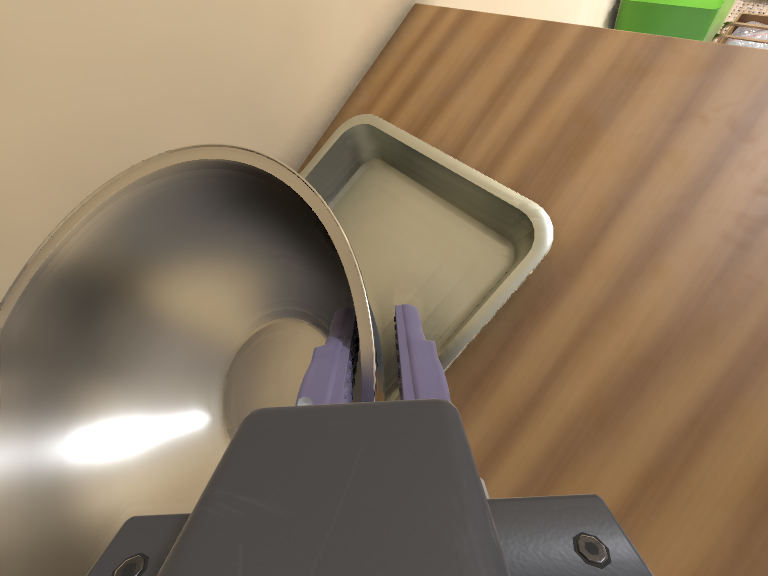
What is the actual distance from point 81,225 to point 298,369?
169 mm

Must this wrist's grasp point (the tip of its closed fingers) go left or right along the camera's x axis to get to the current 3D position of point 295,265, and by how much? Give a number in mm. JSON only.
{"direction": "left", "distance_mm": 62}

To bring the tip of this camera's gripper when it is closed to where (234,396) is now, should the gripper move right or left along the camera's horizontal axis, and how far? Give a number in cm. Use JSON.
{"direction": "left", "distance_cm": 11.9}

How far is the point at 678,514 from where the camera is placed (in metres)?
0.225

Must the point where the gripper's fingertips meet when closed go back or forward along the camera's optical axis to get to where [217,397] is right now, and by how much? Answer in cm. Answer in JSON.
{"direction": "forward", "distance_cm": 11.2}

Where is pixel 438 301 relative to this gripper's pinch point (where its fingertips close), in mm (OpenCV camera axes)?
(56, -4, 158)

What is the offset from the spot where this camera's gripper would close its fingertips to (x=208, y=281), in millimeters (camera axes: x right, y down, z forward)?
(-137, -22, 102)

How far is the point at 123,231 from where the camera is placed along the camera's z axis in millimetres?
227

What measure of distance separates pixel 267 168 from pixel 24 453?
0.232 meters

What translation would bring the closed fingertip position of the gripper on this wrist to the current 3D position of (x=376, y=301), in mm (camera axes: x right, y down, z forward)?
(-4, -3, 183)

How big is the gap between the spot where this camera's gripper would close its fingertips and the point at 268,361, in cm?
14.7

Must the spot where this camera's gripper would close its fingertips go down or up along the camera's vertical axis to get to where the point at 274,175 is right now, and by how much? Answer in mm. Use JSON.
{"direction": "up", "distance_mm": 70}

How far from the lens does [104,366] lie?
0.249m

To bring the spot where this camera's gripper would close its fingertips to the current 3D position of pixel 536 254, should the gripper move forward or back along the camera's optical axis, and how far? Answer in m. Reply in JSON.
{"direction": "forward", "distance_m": 0.092}

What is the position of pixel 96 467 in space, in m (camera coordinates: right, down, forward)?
(-0.194, 0.121, 0.227)

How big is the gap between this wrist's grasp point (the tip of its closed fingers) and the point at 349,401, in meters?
0.061

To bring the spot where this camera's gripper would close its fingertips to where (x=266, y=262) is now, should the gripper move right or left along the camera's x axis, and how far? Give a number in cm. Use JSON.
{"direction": "left", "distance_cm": 8.7}

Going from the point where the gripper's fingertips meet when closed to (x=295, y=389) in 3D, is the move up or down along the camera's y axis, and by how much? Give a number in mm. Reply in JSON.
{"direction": "down", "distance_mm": 61}

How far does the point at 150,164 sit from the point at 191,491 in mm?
219

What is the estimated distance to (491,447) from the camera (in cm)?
27.7
